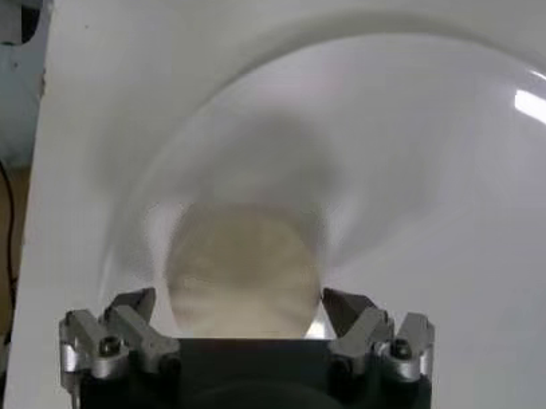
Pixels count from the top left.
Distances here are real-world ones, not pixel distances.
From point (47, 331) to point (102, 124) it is 12.7 cm.
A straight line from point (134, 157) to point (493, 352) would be 23.7 cm long.
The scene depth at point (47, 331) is 24.6 cm.
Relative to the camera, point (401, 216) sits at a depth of 26.3 cm.
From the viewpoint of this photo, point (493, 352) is 27.1 cm away.
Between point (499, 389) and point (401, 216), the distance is 11.5 cm.
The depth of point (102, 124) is 24.9 cm.
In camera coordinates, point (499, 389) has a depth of 27.1 cm.
